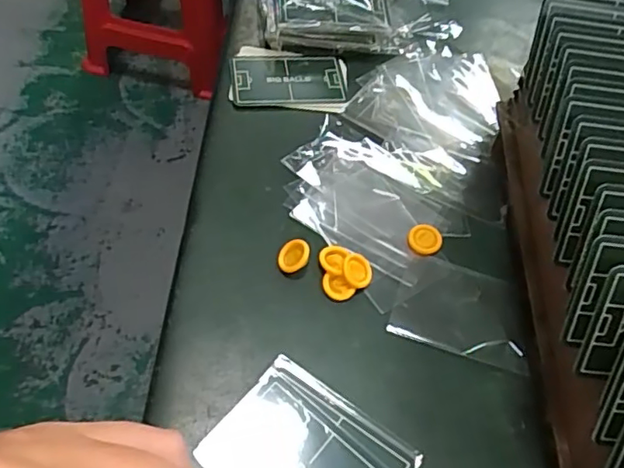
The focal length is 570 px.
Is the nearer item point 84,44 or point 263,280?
point 263,280

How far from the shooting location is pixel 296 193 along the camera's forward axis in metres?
0.37

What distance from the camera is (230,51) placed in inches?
17.13

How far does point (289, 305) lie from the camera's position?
32.8cm

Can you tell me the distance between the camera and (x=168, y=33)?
142.8cm

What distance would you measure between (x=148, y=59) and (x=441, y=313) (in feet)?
4.56

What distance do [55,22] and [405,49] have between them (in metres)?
1.50

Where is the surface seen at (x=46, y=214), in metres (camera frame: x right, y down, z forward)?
(-0.571, -0.042, 1.229)

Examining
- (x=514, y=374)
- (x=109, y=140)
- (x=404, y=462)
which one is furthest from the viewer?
(x=109, y=140)

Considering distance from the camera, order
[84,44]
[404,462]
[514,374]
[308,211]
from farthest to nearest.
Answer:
[84,44], [308,211], [514,374], [404,462]

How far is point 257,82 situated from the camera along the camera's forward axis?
42.4cm

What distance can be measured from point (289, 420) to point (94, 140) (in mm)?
1274

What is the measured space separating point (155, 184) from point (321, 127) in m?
0.99

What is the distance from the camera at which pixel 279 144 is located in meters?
0.39

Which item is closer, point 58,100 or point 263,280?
point 263,280

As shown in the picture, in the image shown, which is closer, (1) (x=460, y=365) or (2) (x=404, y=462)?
(2) (x=404, y=462)

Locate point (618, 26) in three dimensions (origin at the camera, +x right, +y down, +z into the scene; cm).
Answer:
(17.6, -11.9, 32.2)

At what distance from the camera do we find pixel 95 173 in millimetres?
1329

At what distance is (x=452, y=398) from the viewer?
0.30 m

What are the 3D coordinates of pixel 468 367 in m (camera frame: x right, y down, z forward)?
(0.086, 0.074, 0.311)

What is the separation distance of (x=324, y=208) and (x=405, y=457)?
0.15 m

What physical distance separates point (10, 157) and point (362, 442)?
1.32 metres

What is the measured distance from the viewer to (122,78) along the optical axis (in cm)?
153.3
